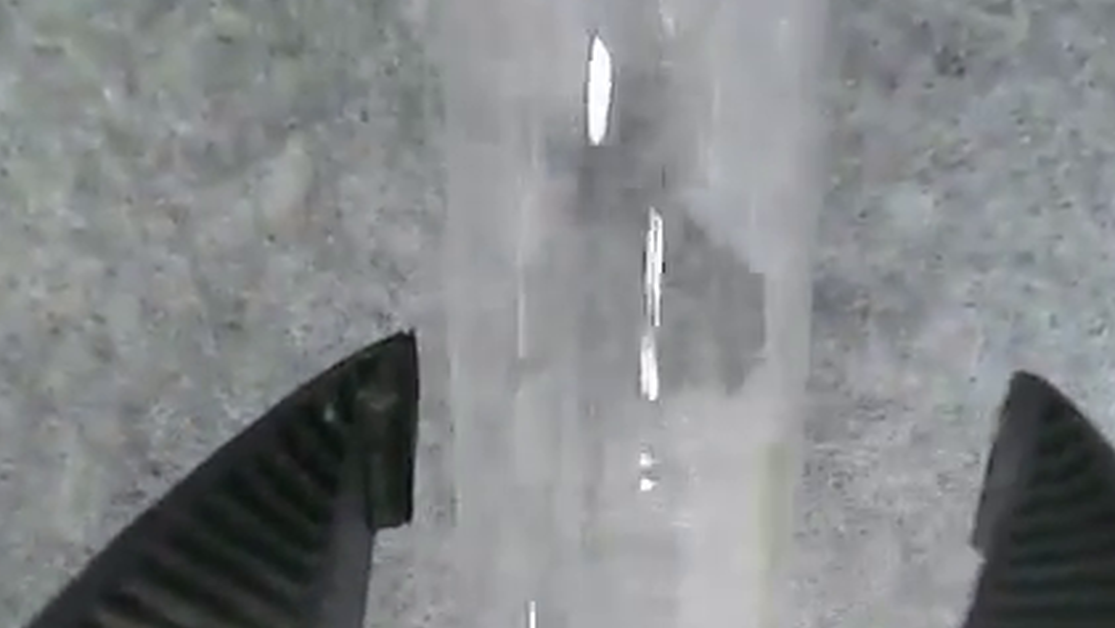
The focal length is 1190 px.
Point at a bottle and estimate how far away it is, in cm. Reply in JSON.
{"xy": [631, 1], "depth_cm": 13.3}
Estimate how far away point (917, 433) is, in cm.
17.4
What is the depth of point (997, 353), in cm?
17.2
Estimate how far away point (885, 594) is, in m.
0.18
